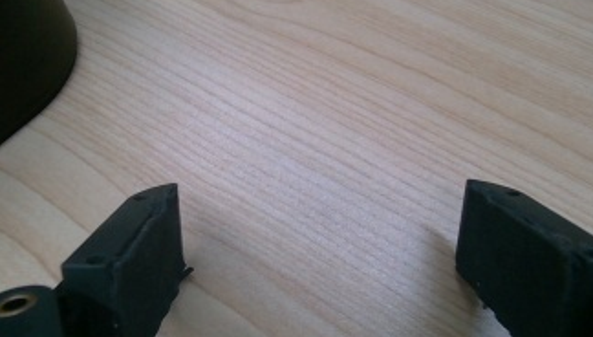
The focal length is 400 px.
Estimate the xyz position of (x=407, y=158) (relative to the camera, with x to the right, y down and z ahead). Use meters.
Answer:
(0.033, -0.003, 0.120)

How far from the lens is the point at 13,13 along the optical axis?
0.109 metres

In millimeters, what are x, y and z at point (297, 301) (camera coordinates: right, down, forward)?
(0, 33, 98)

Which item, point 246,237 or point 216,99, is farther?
point 216,99

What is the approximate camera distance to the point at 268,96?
13.2 centimetres

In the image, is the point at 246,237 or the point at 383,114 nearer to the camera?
the point at 246,237

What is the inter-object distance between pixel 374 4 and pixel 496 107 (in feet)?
0.203

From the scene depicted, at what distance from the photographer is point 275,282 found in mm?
100

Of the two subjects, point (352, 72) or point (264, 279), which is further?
point (352, 72)

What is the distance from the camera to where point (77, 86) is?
133 millimetres

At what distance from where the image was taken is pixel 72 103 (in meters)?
0.129

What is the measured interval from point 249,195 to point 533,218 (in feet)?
0.227

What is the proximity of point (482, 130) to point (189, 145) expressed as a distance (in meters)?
0.091

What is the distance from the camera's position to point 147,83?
0.441ft

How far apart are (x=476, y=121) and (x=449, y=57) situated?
0.093ft

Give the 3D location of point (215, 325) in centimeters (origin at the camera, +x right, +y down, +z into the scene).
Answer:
(-2.0, 3.8, 9.4)

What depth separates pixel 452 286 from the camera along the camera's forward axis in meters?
0.100

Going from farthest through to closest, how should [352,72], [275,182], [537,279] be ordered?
[352,72] → [275,182] → [537,279]

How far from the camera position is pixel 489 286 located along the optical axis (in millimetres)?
79

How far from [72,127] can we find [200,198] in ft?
0.167

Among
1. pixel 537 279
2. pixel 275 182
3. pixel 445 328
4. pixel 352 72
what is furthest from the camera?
pixel 352 72

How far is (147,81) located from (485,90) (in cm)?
11.4

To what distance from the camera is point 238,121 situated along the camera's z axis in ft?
0.414
